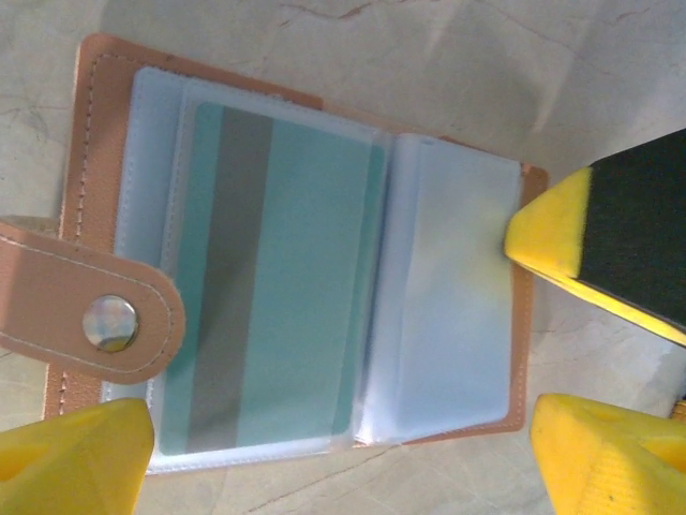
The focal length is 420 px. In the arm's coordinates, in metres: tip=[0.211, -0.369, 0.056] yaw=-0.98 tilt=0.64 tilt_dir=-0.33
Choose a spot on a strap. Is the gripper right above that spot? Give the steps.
Strap: pixel (54, 278)
Going straight down, the gripper lands at: (292, 382)
Offset right in the picture ≈ -0.051 m
Offset up in the picture ≈ 0.034 m
Picture right, in the arm's axes = (cos(yaw), sin(yaw)) = (cos(-0.98), sin(-0.98)) = (0.557, -0.830)
Picture up, in the arm's axes = (-sin(yaw), cos(yaw)) = (0.830, 0.557)
Move = offset right × picture right + offset up × picture up = -0.051 × (0.557, -0.830) + 0.034 × (0.830, 0.557) = (0.000, 0.061) m
Target = tip + move = (0.211, -0.369) + (0.000, 0.061) = (0.211, -0.308) m
Length of the move = √(0.000² + 0.061²) = 0.061 m
Lined up (within 0.02 m)? 0.061 ≥ 0.02, so no
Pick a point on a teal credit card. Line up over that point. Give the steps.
Teal credit card: pixel (284, 197)
Going straight down, the gripper lands at: (292, 382)
Offset right in the picture ≈ -0.002 m
Offset up in the picture ≈ 0.049 m
Picture right, in the arm's axes = (cos(yaw), sin(yaw)) = (cos(-0.98), sin(-0.98)) = (0.557, -0.830)
Picture up, in the arm's axes = (-sin(yaw), cos(yaw)) = (0.830, 0.557)
Move = offset right × picture right + offset up × picture up = -0.002 × (0.557, -0.830) + 0.049 × (0.830, 0.557) = (0.040, 0.029) m
Target = tip + move = (0.211, -0.369) + (0.040, 0.029) = (0.251, -0.340) m
Length of the move = √(0.040² + 0.029²) = 0.049 m
Lined up before moving (within 0.02 m)? 0.049 ≥ 0.02, so no
